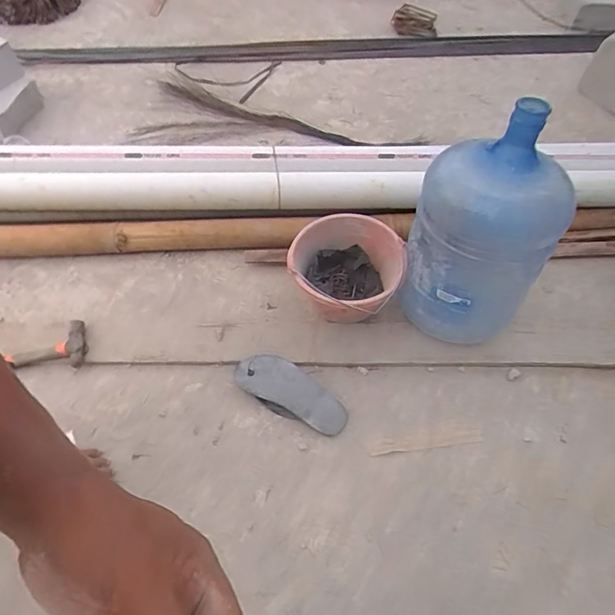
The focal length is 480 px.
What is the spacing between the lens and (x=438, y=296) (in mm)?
990

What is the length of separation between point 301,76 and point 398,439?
1.431 m

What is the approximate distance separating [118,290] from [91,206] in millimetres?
252

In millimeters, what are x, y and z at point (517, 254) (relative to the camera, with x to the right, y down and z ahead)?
(376, -95, 865)

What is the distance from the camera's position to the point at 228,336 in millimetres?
1137

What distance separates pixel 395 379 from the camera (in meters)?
1.084

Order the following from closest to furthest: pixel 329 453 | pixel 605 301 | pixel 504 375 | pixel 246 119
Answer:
1. pixel 329 453
2. pixel 504 375
3. pixel 605 301
4. pixel 246 119

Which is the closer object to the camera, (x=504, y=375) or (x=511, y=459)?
(x=511, y=459)

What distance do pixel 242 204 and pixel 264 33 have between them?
1286mm

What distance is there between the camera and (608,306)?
47.66 inches

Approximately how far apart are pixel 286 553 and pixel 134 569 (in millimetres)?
750

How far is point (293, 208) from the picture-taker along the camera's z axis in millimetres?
1287

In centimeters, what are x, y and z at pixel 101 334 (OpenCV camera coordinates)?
(-47.6, 6.3, 111.2)

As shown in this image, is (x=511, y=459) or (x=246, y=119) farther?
(x=246, y=119)

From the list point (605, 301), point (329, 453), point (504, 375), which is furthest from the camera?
point (605, 301)

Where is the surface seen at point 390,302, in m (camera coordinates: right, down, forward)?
(0.210, -0.012, 1.213)

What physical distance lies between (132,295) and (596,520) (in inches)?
43.85

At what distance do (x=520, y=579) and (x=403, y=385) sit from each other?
16.36 inches

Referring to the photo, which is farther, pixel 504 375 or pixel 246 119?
pixel 246 119

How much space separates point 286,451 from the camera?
3.270 ft

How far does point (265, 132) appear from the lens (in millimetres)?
1675

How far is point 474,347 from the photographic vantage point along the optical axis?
1111 millimetres

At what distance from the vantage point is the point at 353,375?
3.569ft
